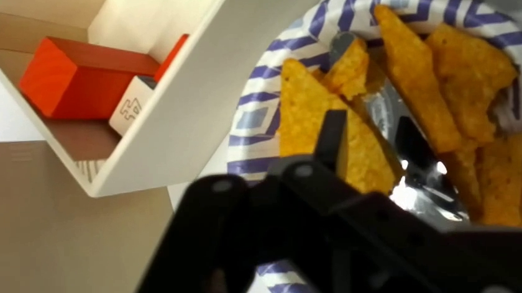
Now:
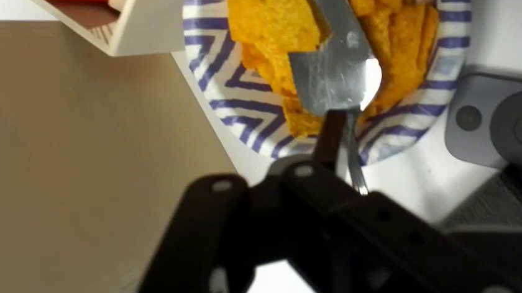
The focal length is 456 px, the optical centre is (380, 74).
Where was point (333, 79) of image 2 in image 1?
hidden
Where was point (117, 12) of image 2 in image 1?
[117, 135]
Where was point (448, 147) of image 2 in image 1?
out of view
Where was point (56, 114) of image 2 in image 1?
[4, 270]
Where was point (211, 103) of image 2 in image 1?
hidden
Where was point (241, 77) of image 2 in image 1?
hidden
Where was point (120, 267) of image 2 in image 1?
out of view
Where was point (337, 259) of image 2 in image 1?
on the gripper
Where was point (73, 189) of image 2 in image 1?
out of view
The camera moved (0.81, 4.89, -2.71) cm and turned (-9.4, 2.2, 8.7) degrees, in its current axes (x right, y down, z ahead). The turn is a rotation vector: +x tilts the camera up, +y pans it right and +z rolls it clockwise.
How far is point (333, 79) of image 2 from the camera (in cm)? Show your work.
In image 1: hidden, so can't triangulate
Depth by eye ~ 21.5 cm
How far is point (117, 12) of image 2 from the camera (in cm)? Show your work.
In image 1: (117, 135)
Lens distortion: small
Without the rotation = (117, 135) rotated by (9.4, -2.2, -8.7) degrees = (104, 101)
Parallax in y = 101 - 12 = 89 px
Pixels from centre = 101 - 74 = 27 px
Depth = (focal length * move down - pixels from centre * move ahead) / parallax = (456 * 4.89 - 27 * (-2.71)) / 89 = (2229.84 - (-73.17)) / 89 = 2303.01 / 89 = 25.9 cm
